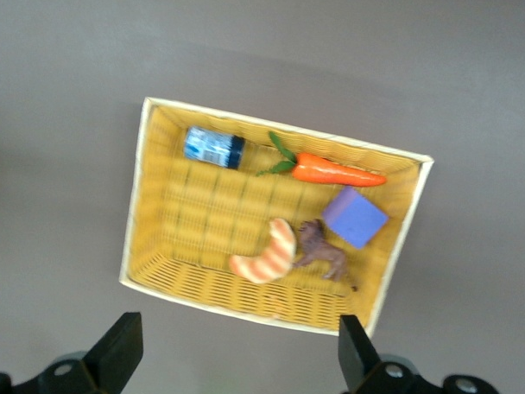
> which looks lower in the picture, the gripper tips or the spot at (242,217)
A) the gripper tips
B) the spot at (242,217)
A
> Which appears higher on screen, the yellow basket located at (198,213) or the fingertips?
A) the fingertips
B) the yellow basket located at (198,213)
B
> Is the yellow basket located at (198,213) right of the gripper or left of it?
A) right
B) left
B
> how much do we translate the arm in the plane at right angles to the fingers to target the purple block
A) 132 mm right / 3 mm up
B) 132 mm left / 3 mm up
A
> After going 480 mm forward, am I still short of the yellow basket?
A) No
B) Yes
A
